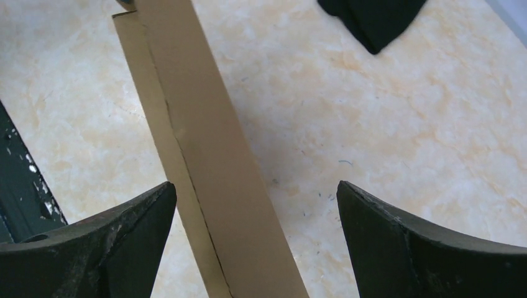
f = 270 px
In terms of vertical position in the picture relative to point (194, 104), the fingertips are further down.
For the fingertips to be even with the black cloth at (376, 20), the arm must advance 32.6 cm.
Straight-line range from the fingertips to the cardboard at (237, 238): 4.1 cm.
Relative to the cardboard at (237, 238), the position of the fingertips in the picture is higher.
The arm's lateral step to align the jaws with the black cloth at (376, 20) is 17.3 cm to the right.
